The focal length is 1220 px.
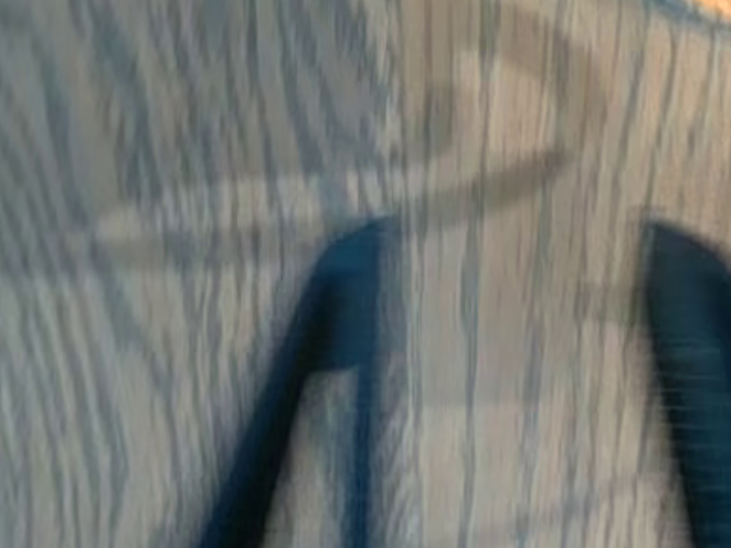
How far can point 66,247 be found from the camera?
228mm

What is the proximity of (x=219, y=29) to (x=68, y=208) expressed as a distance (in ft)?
0.144

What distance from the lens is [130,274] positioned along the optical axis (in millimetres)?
232

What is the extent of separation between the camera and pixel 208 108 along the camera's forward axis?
218 millimetres

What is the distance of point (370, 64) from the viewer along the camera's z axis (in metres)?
0.218

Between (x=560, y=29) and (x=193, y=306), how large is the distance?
0.088m

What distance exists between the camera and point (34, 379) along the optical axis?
0.241m

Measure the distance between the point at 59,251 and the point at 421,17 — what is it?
0.262ft

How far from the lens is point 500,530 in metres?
0.280

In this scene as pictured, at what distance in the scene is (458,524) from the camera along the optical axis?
0.277 meters

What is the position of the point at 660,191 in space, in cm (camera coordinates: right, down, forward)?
(5.8, -1.7, 24.0)

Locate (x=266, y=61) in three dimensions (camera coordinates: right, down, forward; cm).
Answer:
(-1.8, -3.8, 21.5)

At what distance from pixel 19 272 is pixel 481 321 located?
9.2cm

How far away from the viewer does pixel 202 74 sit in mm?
214

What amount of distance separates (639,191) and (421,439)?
0.235 ft

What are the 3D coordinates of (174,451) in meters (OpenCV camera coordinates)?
(-0.041, 0.037, 0.255)

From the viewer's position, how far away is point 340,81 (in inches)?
8.61

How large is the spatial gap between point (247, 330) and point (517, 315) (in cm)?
5.6
